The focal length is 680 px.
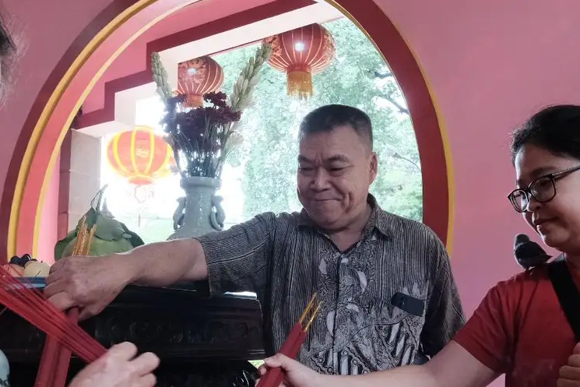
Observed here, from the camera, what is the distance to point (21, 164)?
4.11 meters

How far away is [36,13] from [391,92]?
5.09 metres

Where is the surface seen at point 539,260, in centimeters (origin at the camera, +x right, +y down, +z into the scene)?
(55, 15, 147)

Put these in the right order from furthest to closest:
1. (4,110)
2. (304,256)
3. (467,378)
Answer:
(4,110)
(304,256)
(467,378)

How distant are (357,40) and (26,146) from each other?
574 cm

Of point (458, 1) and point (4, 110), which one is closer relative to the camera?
point (458, 1)

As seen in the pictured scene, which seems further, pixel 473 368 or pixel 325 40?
pixel 325 40

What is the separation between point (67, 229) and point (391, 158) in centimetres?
428

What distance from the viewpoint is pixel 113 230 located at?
176cm

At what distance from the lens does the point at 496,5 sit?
259 centimetres

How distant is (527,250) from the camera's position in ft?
4.79

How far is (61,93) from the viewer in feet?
13.4

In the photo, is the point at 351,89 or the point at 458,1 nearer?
the point at 458,1

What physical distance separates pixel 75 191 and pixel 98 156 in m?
0.41

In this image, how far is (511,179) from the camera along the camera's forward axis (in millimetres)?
2413

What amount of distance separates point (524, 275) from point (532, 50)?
1.29 metres

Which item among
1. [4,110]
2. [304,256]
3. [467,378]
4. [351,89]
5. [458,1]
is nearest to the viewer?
[467,378]

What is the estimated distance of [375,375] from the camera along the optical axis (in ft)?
4.51

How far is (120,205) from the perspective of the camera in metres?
7.56

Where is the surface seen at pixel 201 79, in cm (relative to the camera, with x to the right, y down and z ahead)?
(-65, -82, 500)

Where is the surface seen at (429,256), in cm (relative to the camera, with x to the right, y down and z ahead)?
(36, 16, 172)

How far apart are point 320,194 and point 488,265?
1006 millimetres

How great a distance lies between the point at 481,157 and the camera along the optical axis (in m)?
2.51
